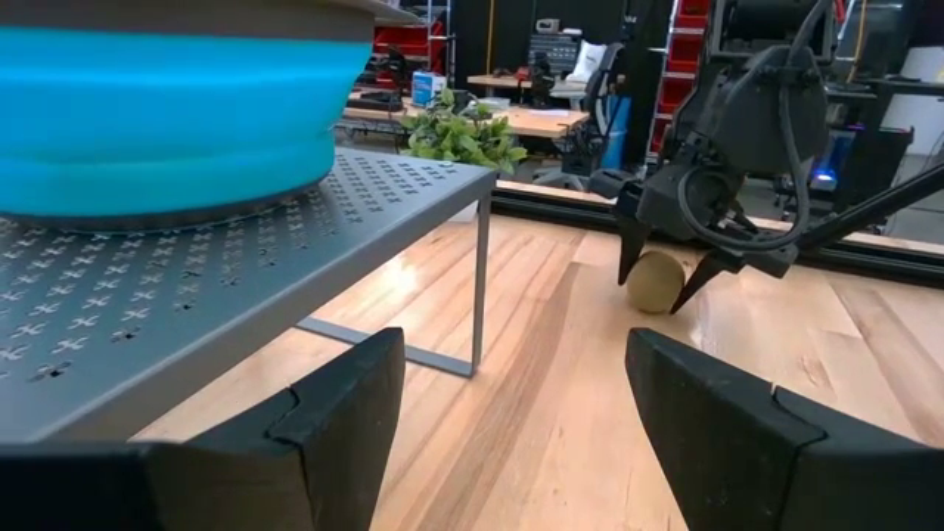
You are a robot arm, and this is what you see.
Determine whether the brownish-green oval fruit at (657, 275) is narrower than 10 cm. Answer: Yes.
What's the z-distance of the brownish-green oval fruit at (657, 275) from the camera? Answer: 43.7 cm.
